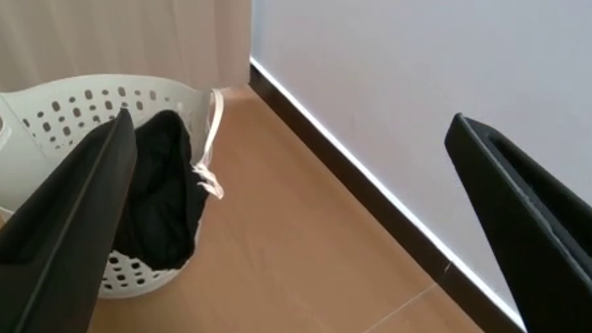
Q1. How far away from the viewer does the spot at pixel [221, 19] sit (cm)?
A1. 117.5 cm.

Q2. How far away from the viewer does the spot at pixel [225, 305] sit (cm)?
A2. 89.6 cm.

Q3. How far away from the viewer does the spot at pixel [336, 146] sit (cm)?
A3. 112.4 cm.

